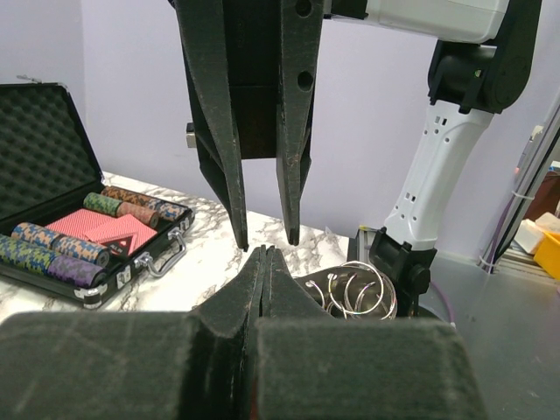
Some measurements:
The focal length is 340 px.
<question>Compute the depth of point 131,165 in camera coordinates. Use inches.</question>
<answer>35.2 in</answer>
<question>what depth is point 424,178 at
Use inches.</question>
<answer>17.0 in</answer>
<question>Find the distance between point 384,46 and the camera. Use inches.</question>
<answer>26.5 in</answer>
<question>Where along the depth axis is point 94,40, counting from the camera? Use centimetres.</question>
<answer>78.6 cm</answer>
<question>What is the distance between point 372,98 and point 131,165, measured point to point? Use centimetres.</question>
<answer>62.1 cm</answer>
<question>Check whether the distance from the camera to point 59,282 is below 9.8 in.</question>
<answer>no</answer>
